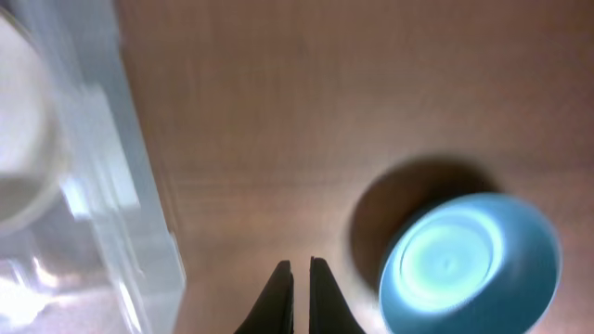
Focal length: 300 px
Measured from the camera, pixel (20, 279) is 32.8 centimetres away.
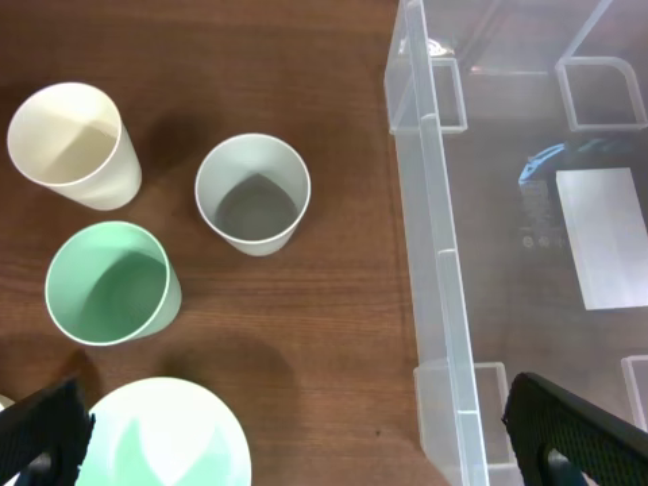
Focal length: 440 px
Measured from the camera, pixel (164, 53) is 40.7 centimetres away.
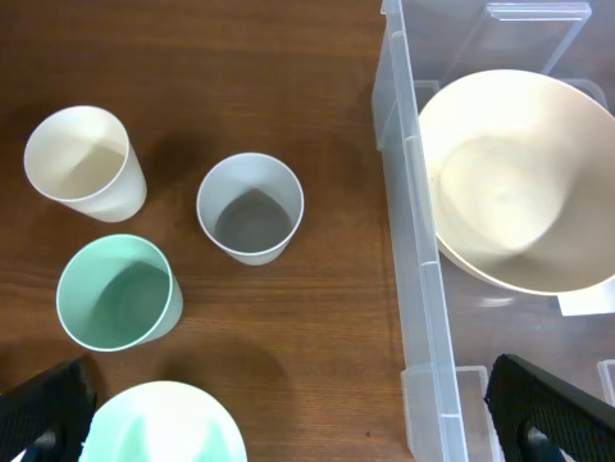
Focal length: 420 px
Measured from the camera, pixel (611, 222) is 34.5 centimetres away.
